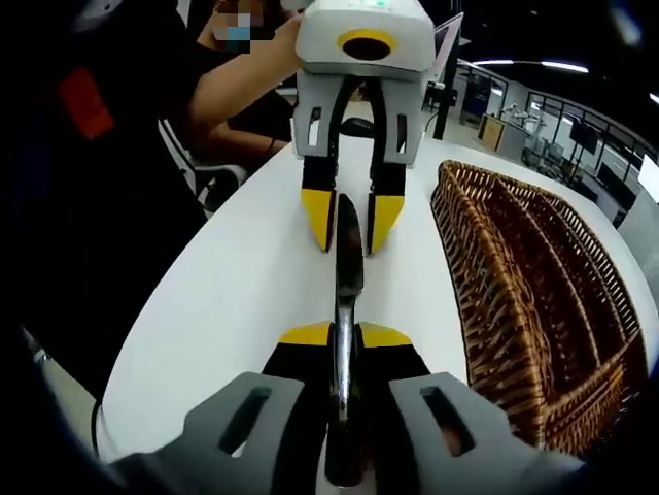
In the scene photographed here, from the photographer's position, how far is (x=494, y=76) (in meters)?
3.50

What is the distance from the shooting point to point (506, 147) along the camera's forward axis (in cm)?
329.0

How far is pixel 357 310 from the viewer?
0.434 ft

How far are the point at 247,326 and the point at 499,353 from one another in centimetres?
14.4

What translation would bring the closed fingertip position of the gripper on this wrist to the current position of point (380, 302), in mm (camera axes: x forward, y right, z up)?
(11, 15, 7)

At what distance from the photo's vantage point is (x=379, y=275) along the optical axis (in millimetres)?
156

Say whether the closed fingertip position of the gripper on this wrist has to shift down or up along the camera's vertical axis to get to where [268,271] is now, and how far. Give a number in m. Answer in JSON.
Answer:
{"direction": "up", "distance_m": 0.025}

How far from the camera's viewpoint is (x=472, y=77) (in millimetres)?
3891

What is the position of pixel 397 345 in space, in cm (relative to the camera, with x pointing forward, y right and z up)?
(7.9, 2.3, -4.8)

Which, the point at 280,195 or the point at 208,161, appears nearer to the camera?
the point at 280,195

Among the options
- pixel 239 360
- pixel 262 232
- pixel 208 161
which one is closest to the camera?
pixel 239 360

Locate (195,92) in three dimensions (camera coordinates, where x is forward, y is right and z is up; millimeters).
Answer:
(209, -205, 194)

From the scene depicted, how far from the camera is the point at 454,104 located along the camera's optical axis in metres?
0.58

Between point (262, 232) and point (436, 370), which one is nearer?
point (436, 370)

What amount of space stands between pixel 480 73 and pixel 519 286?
6.49 m

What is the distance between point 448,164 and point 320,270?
183 millimetres

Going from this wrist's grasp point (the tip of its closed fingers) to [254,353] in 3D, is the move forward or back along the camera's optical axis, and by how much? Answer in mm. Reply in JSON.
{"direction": "back", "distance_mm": 25}

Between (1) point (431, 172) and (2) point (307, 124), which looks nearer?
(2) point (307, 124)

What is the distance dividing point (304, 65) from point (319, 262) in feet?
0.46

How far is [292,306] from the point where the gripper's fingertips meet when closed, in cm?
4.2

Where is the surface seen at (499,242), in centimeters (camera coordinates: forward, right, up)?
(18.6, 16.8, -1.3)

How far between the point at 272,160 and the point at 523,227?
344 millimetres

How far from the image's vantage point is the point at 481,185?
23.1 cm

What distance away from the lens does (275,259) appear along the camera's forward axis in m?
0.16

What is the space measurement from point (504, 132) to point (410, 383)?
4.91m

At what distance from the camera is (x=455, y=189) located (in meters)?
0.18

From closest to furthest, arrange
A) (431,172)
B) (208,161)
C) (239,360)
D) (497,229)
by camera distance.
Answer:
(239,360), (497,229), (431,172), (208,161)
